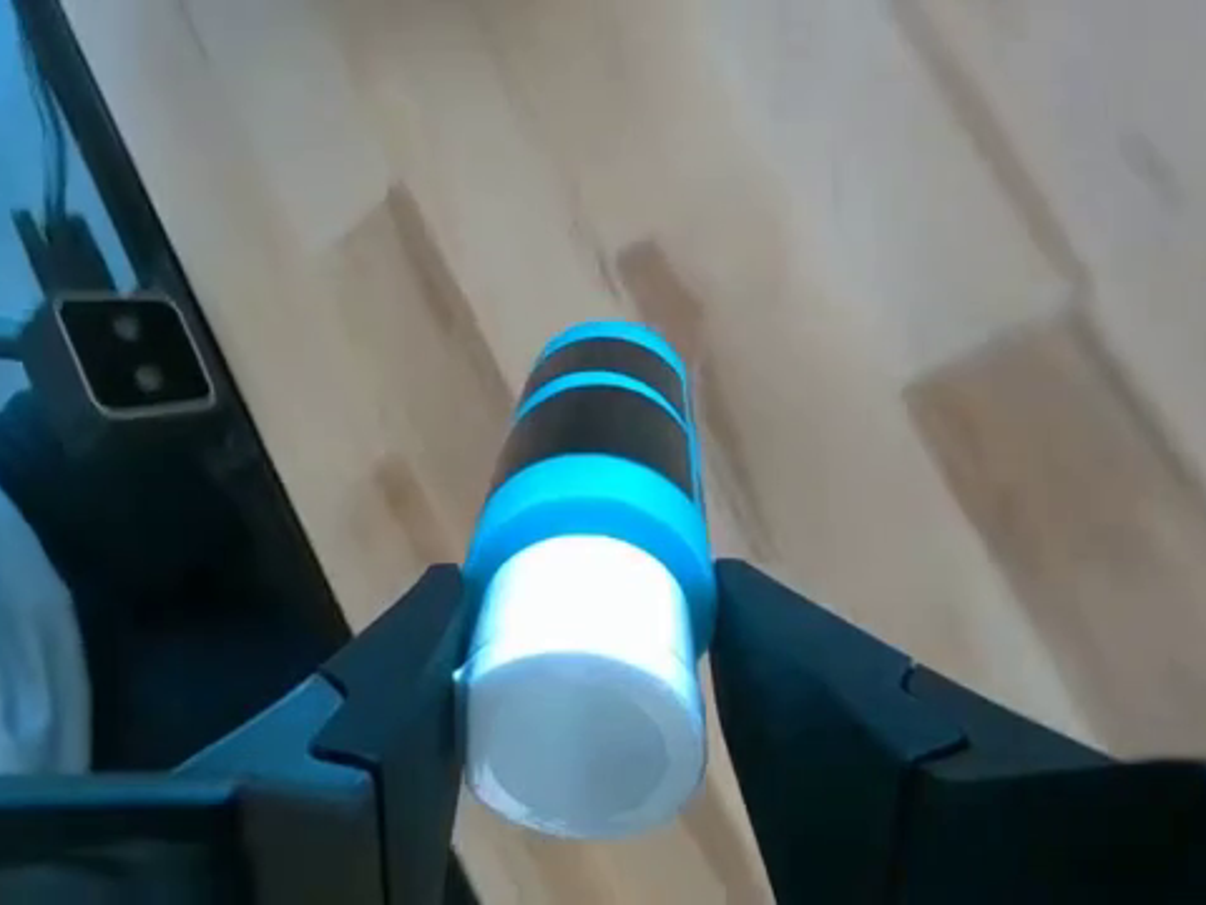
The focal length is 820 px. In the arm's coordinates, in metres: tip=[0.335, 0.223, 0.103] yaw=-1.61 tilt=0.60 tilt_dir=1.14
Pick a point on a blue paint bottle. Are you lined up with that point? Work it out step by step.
Blue paint bottle: pixel (586, 544)
Spot straight below the gripper: (598, 592)
Gap right in the image: about 0.006 m
Gap up in the image: about 0.010 m
Image right, in the arm's axes = (cos(yaw), sin(yaw)) = (cos(-1.61), sin(-1.61)) = (-0.039, -0.999)
Image up, in the arm's axes = (-sin(yaw), cos(yaw)) = (0.999, -0.039)
Move = gap right * image right + gap up * image up = 0.006 * (-0.039, -0.999) + 0.010 * (0.999, -0.039) = (0.010, -0.006) m
Goal = tip + move = (0.335, 0.223) + (0.010, -0.006) = (0.345, 0.217) m
Distance to move = sqrt(0.010^2 + (-0.006)^2) = 0.012 m
Lined up (within 0.02 m)? 0.012 < 0.02, so yes
